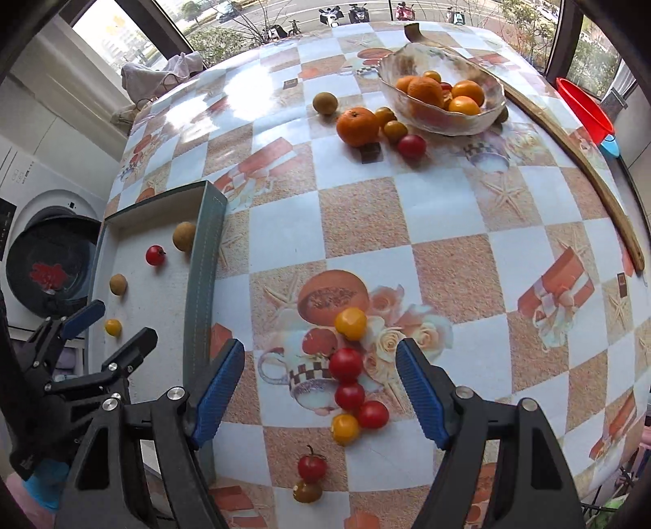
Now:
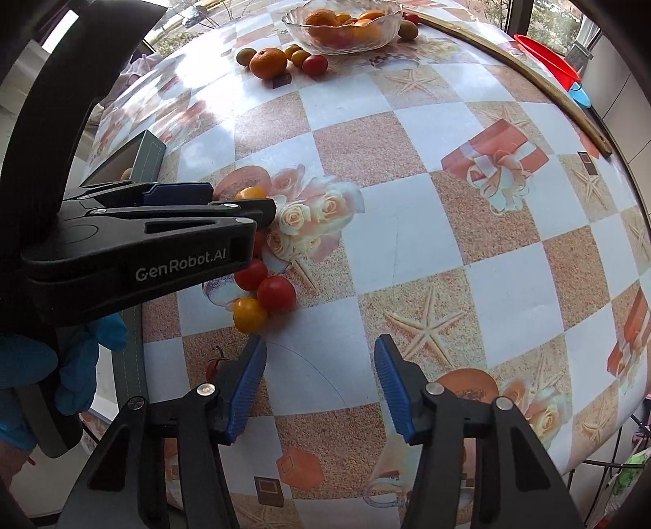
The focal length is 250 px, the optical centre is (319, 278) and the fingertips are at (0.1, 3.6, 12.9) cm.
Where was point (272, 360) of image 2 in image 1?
[356, 456]
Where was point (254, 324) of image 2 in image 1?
[350, 439]
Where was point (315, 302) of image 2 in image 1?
[400, 419]
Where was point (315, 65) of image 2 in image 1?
[414, 149]
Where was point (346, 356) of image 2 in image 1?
[417, 454]
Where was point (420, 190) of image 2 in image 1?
[497, 330]
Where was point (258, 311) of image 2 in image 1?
[354, 428]
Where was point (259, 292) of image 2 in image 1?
[359, 416]
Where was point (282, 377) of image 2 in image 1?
[361, 466]
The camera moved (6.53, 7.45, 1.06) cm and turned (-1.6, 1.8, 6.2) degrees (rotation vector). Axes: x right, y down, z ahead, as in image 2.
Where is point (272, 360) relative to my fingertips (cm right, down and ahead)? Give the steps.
Match in image 1: (356, 456)
Lens distortion: too large to triangulate
Depth ≈ 14.5 cm
Right of the camera ≈ -2.8 cm
Down from the camera ≈ 5.0 cm
Offset = (right, down, depth) - fingertips = (-2.8, 5.0, 14.5) - (0.1, 3.6, 12.9) = (-2.9, 1.4, 1.6) cm
Between the fingers? maybe
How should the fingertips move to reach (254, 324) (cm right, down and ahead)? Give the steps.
Match in image 1: (350, 439)
Lens distortion: too large to triangulate
Depth ≈ 13.6 cm
Right of the camera = (x - centre x) × depth / focal length = (254 - 319) × 13.6 / 250 = -3.5 cm
Down from the camera = (y - centre y) × depth / focal length = (324 - 278) × 13.6 / 250 = 2.5 cm
Offset = (right, down, depth) - fingertips = (-3.5, 2.5, 13.6) - (0.1, 3.6, 12.9) = (-3.6, -1.1, 0.7) cm
Between the fingers? maybe
